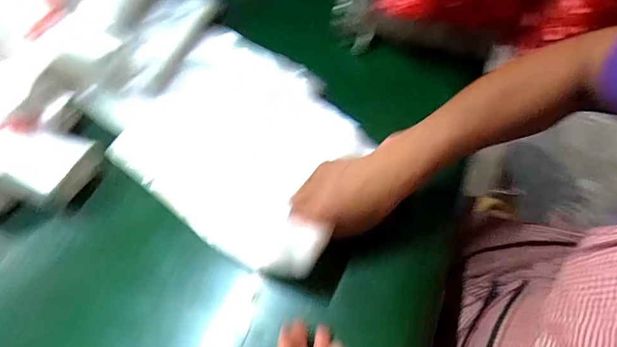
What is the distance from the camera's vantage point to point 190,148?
50.0cm

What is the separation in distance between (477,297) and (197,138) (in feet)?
1.312

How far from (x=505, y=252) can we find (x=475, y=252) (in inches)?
1.38

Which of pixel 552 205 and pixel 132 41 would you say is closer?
pixel 132 41

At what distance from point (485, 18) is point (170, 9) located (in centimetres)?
42.0

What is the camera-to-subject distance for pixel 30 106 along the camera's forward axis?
494mm

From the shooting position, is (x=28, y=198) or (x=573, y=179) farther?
(x=573, y=179)

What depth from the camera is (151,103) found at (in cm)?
52.8

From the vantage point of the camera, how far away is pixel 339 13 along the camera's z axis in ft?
1.818

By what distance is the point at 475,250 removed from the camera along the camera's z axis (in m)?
0.487

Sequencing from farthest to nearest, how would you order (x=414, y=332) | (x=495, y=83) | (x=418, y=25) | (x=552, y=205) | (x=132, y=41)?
(x=552, y=205)
(x=132, y=41)
(x=418, y=25)
(x=414, y=332)
(x=495, y=83)

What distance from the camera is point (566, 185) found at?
1.137 m

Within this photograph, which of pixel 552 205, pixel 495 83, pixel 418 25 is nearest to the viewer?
pixel 495 83

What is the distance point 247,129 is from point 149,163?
12.3 cm

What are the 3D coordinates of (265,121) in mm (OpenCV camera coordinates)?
(-53, -65, 505)

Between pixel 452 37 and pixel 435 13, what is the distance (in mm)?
54

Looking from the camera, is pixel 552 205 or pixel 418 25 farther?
pixel 552 205

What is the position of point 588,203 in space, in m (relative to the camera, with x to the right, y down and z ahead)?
(0.806, 0.086, 1.124)

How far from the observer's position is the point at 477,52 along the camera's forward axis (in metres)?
0.520

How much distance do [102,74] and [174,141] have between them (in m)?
0.144

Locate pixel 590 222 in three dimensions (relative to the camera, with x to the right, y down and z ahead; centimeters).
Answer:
(80.5, 14.0, 111.1)

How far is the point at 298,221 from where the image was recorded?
36.7 centimetres

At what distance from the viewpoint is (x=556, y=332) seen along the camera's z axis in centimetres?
25.7
